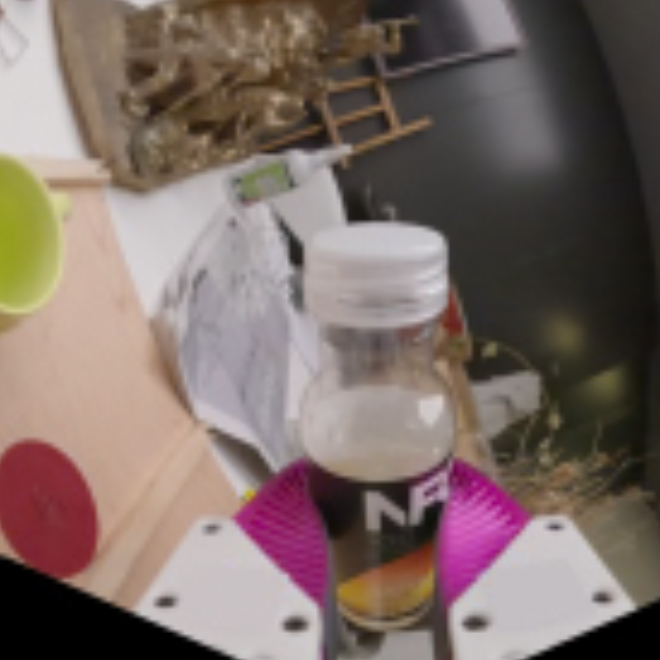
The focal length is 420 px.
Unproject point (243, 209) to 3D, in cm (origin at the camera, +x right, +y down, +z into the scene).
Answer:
(-16.1, -21.4, 73.0)

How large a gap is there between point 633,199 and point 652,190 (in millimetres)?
168

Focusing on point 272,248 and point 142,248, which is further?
point 272,248

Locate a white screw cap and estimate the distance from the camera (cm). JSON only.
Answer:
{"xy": [378, 277], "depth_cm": 9.2}

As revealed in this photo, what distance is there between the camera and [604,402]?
2.83 meters

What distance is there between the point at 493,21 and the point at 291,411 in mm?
2384

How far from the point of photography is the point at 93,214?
33.9 centimetres

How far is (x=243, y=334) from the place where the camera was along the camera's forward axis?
1.942 ft

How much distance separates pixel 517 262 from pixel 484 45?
1.34 meters

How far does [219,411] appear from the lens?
0.45 meters

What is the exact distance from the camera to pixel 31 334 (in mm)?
238

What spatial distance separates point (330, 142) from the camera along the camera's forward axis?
221.3 cm

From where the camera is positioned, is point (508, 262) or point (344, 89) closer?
point (344, 89)

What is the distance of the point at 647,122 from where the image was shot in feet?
5.69

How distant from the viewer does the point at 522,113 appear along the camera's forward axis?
2051mm

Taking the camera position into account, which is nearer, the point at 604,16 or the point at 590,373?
the point at 604,16

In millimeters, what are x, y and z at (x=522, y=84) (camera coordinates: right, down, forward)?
(1108, -1451, 1988)

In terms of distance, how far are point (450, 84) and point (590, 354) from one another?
203.1 cm
